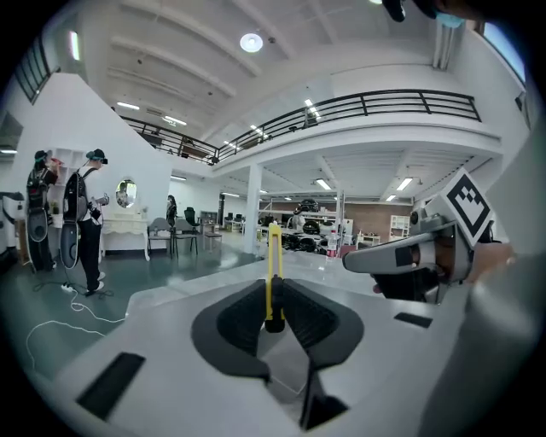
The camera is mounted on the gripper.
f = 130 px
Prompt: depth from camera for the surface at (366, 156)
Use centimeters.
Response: 245.8

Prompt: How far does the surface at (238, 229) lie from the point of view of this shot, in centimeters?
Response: 595.4

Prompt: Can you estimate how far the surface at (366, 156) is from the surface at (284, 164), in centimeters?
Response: 220.5

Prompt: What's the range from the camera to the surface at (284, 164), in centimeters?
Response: 366.9

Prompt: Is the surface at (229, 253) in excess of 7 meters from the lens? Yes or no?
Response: no

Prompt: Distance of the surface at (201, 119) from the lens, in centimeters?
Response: 531.9

